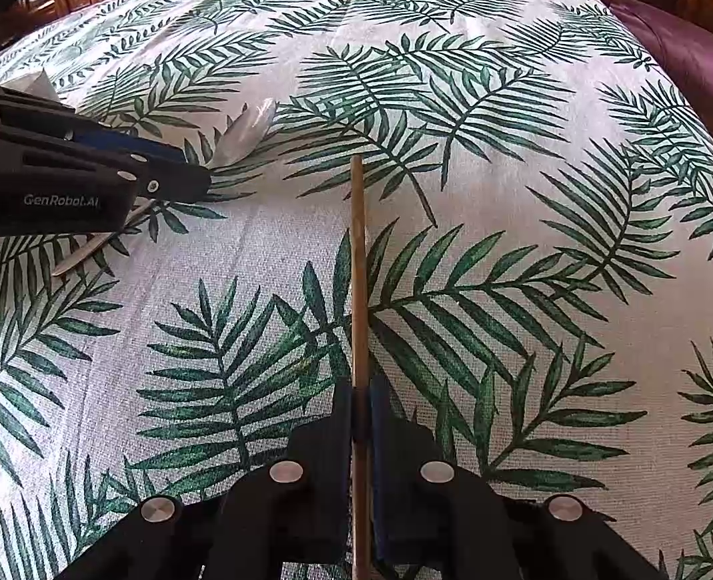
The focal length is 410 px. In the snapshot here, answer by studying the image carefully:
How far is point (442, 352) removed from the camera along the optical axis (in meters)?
0.138

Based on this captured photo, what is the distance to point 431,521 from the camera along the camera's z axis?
0.070 metres

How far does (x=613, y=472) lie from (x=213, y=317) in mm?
155

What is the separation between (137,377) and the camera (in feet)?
0.453

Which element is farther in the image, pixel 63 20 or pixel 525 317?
pixel 63 20

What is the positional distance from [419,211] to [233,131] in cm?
11.3

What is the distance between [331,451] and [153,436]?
7.8 cm

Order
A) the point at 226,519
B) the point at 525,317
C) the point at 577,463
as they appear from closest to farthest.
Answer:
the point at 226,519 < the point at 577,463 < the point at 525,317

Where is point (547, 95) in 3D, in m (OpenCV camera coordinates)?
(0.124, -0.126, 0.224)

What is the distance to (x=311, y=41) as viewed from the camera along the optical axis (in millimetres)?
276

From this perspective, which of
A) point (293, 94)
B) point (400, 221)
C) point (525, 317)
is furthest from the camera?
point (293, 94)

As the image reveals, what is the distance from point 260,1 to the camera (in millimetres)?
358

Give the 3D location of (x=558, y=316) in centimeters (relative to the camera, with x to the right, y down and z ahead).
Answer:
(7.6, 1.0, 14.2)

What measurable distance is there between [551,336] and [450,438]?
0.176 ft

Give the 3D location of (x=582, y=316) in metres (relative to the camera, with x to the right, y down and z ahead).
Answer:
(0.087, 0.010, 0.141)

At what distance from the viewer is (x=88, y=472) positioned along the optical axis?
4.64 inches

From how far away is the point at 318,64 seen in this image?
251mm

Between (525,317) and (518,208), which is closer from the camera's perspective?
(525,317)

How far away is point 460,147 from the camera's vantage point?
19.5cm

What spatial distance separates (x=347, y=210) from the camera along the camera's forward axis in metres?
0.175

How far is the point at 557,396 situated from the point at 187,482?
0.420 feet

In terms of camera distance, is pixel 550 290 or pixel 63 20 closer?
pixel 550 290

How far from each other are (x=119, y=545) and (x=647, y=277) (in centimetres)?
20.2
